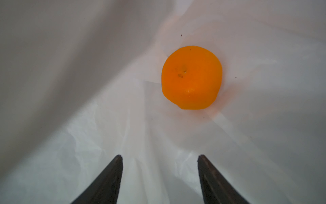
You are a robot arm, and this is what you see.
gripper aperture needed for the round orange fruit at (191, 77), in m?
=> Close to 0.07 metres.
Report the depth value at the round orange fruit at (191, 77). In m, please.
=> It's about 0.12 metres away.
